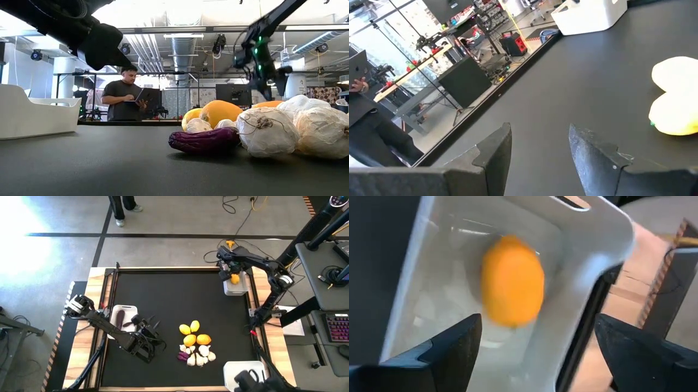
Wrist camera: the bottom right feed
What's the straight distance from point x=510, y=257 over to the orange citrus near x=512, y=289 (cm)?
Looks like 2.7 centimeters.
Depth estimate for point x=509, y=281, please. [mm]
The camera is 169 millimeters from point x=509, y=281.
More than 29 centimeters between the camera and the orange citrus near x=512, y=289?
No
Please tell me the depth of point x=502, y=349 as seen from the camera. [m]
Looks like 0.236 meters.
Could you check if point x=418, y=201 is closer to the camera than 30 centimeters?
Yes
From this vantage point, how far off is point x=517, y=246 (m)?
Point x=517, y=246 sits about 0.176 meters away.
